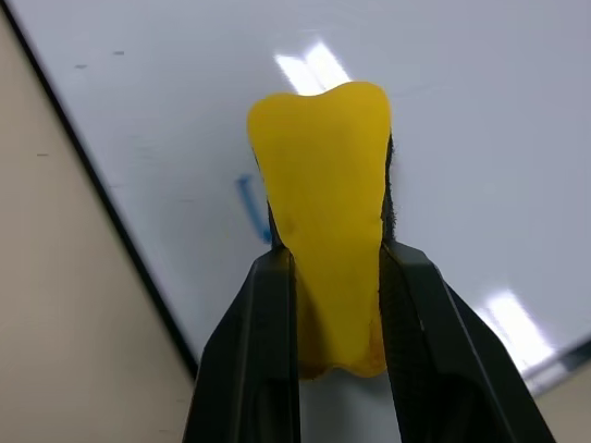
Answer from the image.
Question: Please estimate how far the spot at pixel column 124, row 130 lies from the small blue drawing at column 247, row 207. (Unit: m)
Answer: approximately 0.052 m

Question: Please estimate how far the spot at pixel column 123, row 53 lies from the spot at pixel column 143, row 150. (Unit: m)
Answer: approximately 0.038 m

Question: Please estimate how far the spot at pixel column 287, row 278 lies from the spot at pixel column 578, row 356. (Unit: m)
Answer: approximately 0.089 m

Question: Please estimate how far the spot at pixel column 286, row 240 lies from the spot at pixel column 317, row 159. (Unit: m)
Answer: approximately 0.019 m

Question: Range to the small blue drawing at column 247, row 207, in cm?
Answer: approximately 13.2 cm

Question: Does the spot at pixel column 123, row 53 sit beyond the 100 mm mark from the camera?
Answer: yes

